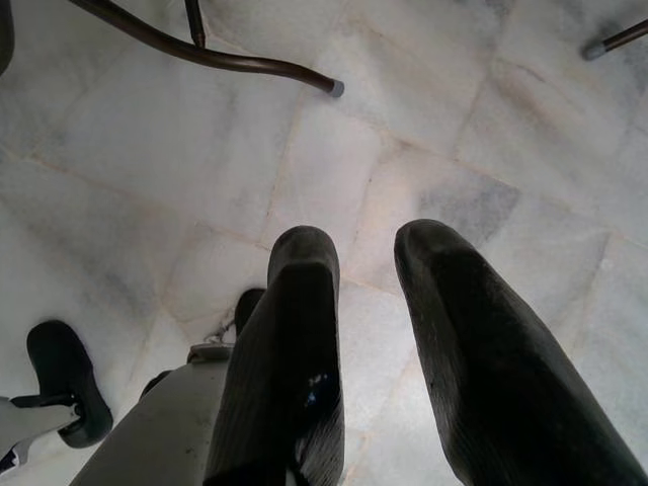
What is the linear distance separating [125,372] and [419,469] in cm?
49.7

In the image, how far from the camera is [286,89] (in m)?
0.663

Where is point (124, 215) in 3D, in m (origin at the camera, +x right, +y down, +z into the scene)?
(-0.316, -0.039, 0.636)

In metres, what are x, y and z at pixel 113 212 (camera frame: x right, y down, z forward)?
(-0.332, -0.044, 0.635)

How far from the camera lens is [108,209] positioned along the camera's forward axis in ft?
2.081

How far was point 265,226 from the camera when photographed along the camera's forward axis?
2.148ft

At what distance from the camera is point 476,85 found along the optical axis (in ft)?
2.289

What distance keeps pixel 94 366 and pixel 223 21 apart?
0.586 meters

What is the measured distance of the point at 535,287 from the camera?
697mm

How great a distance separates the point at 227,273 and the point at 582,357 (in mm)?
626

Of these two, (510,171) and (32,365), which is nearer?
(32,365)

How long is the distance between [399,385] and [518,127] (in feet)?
1.602

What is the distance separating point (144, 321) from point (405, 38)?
0.635 m

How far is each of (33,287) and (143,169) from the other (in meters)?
0.247

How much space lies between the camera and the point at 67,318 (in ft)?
2.052

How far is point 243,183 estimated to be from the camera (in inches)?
25.69

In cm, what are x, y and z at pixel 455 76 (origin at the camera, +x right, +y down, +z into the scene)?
(22.6, -28.2, 69.4)

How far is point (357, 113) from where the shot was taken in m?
0.675

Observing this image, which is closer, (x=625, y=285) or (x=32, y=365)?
(x=32, y=365)

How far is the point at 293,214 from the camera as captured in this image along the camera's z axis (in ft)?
2.166
